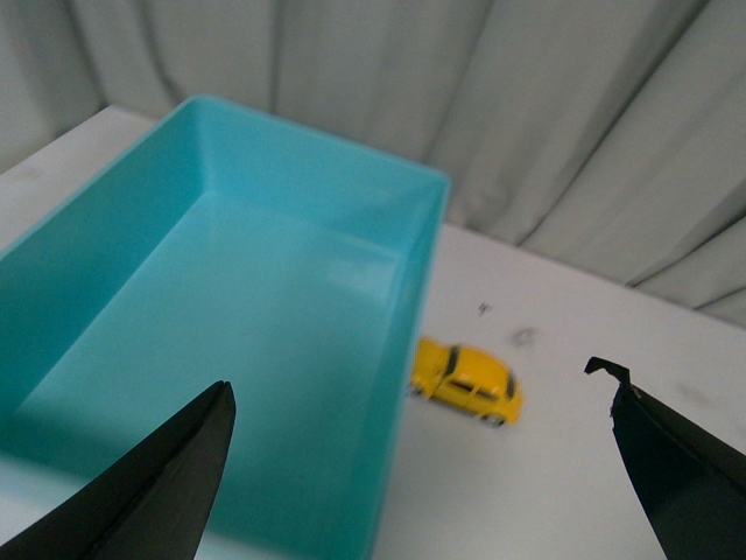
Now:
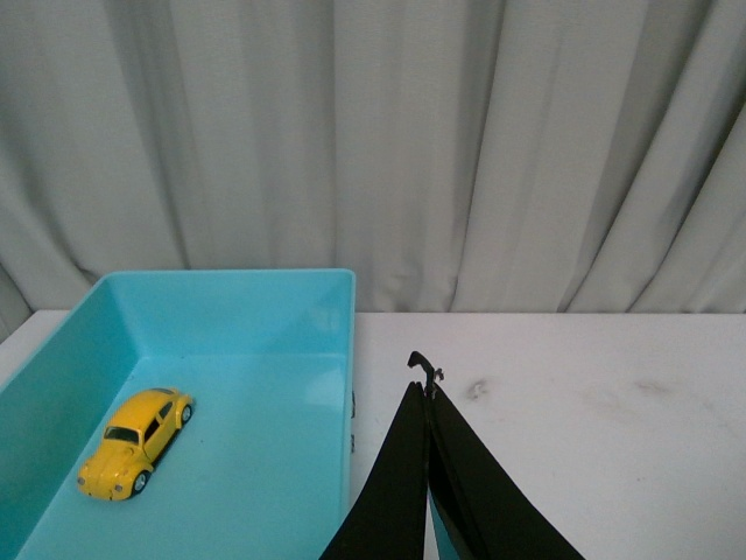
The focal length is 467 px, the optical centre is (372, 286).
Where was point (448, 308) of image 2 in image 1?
[519, 243]
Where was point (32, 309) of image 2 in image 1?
[103, 102]
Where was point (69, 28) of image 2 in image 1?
out of view
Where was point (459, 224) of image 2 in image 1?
[575, 164]
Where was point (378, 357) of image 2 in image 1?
[436, 270]
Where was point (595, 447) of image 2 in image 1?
hidden
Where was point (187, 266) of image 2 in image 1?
[273, 109]
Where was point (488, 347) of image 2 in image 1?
[547, 297]
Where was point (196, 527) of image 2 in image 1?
[230, 377]
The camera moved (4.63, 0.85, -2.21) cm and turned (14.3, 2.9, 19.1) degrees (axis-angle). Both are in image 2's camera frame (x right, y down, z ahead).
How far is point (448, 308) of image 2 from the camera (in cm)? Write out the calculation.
Same point in image 1: (519, 243)
Lens distortion: small
Corrected for the turn = (519, 243) rotated by (-14.3, -2.9, -19.1) degrees = (491, 317)
Disparity in x = 491 - 448 = 43 px
Pixels from centre = 491 - 372 = 119 px
Depth = (focal length * move right - pixels from centre * move ahead) / disparity = (467 * 4.63 - 119 * (-2.21)) / 43 = (2162.21 - (-262.99)) / 43 = 2425.2 / 43 = 56.4 cm
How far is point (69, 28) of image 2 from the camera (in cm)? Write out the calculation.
Same point in image 1: out of view, so can't triangulate
Estimated depth ~ 36.1 cm
